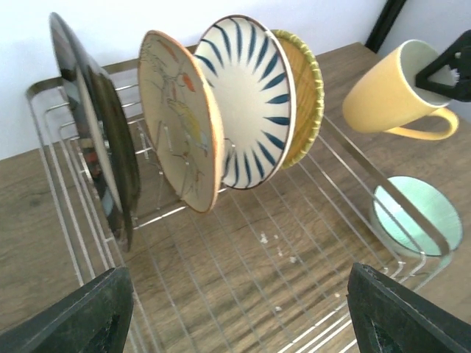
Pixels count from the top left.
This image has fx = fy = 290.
Prompt: how far do my fingers have to go to hit the woven yellow plate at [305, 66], each way
(Unit: centimeters) Number only. Count right and down and forward as positive.
Response: [+7.4, -5.1, +27.5]

Prompt: Is the small mint-green bowl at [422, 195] on the gripper's right or left side?
Response: right

Prompt: If the gripper were to line up with the rack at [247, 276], would it shift left or right?
Response: right

Prompt: How far away from the viewer does the rack sit? (Unit: centimeters) Number only.
Response: 35.0

Prompt: Quick check: fingertips to the small mint-green bowl, along the approach axis, how far? (Unit: centimeters) Number only.
Response: 27.4

